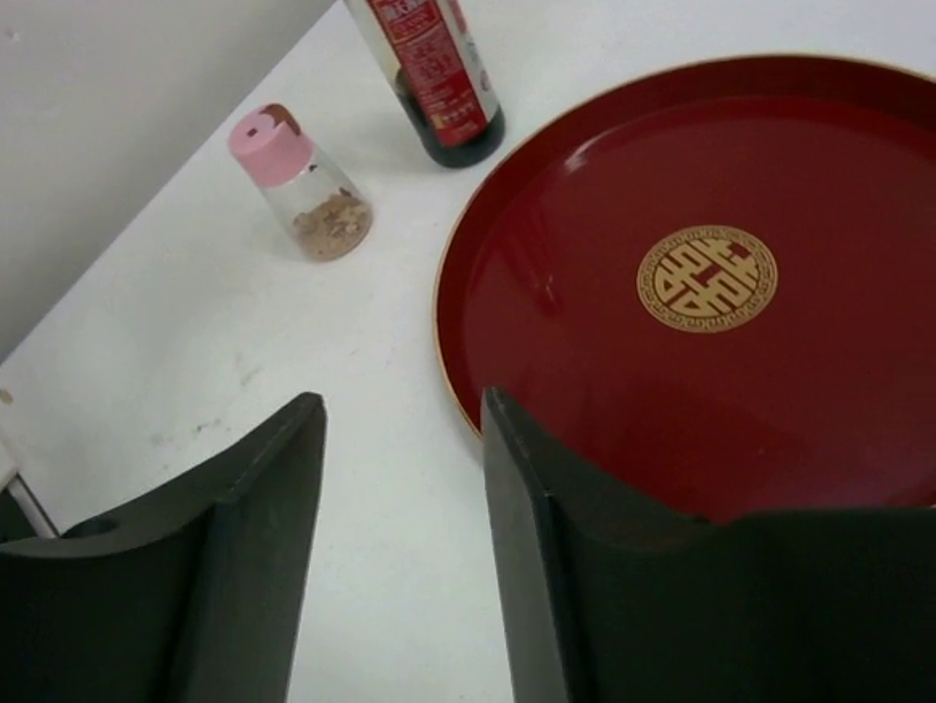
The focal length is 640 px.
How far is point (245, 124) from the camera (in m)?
0.422
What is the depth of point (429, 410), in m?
0.372
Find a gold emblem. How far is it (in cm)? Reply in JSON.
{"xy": [708, 276], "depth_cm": 34.1}
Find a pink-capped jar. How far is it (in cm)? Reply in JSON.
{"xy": [321, 210], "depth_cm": 45.1}
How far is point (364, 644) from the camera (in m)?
0.314
